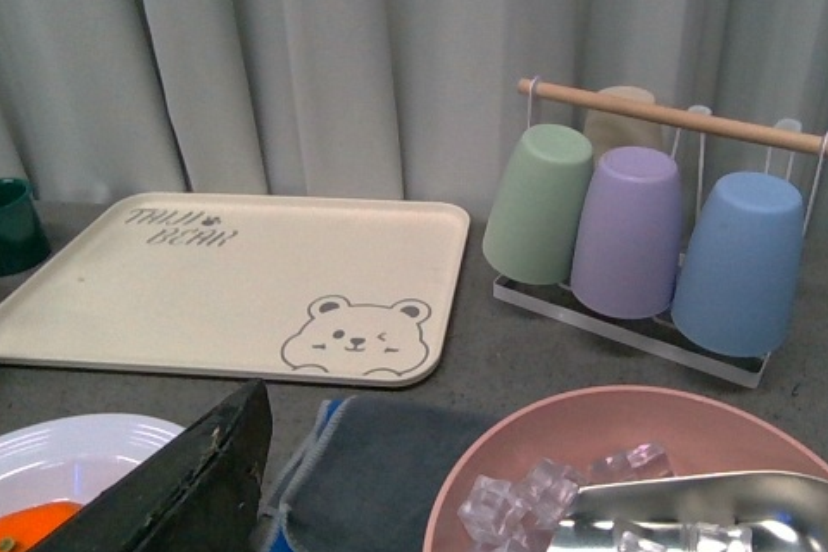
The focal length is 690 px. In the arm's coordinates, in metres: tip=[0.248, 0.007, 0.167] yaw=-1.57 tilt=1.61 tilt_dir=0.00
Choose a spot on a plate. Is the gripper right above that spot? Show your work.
Plate: at (57, 459)
Going straight down, the gripper lands: below the picture
Offset right in the picture ≈ -0.279 m
Offset up in the picture ≈ 0.232 m
Picture right, in the arm's axes = (cos(yaw), sin(yaw)) = (cos(-1.57), sin(-1.57)) = (0.001, -1.000)
Picture up, in the arm's axes = (-sin(yaw), cos(yaw)) = (1.000, 0.001)
Move = offset right · picture right + offset up · picture up = -0.279 · (0.001, -1.000) + 0.232 · (1.000, 0.001) = (0.232, 0.279) m
Goal = tip + move = (0.248, 0.007) + (0.232, 0.279) = (0.480, 0.286) m
Distance to move = √(0.232² + 0.279²) = 0.363 m
Lined up (within 0.02 m)? 0.363 ≥ 0.02, so no
